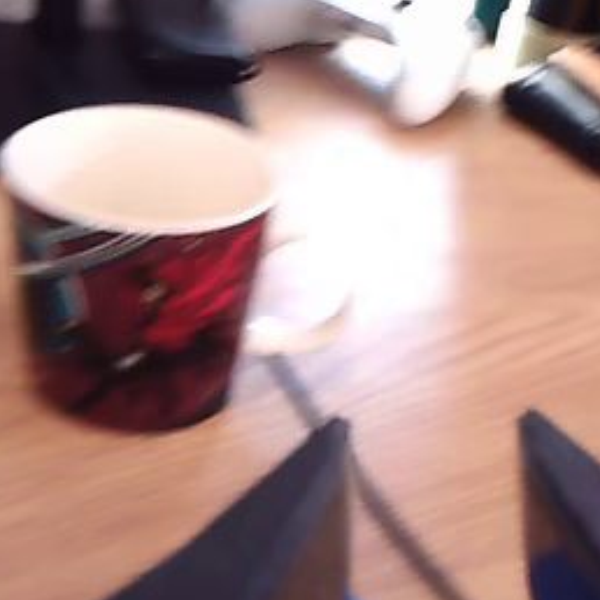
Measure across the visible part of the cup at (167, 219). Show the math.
Actual span ≈ 10.3 cm
Opposite edges: (147, 105), (203, 418)
Span in pixels = √((203 − 147)² + (418 − 105)²) = 318 px
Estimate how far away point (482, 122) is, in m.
0.61
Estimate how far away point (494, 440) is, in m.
0.35
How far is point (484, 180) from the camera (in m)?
0.54
